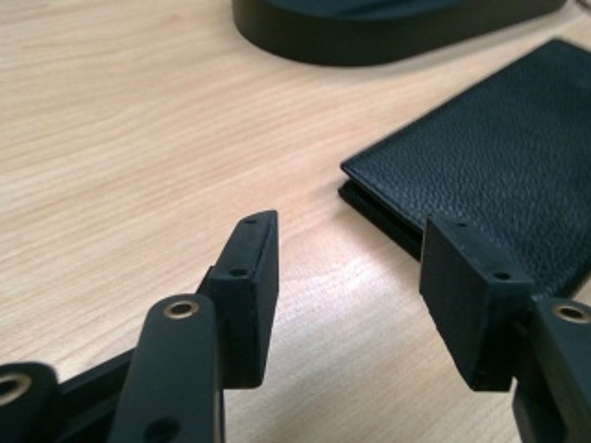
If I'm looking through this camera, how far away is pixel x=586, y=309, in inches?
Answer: ~2.6in
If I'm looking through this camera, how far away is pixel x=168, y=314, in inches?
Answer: ~2.7in
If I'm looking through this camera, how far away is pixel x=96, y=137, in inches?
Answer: ~7.9in
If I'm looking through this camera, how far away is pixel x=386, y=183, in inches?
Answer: ~6.5in
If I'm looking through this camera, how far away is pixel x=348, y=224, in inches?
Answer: ~6.6in
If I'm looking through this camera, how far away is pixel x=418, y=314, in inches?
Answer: ~5.6in
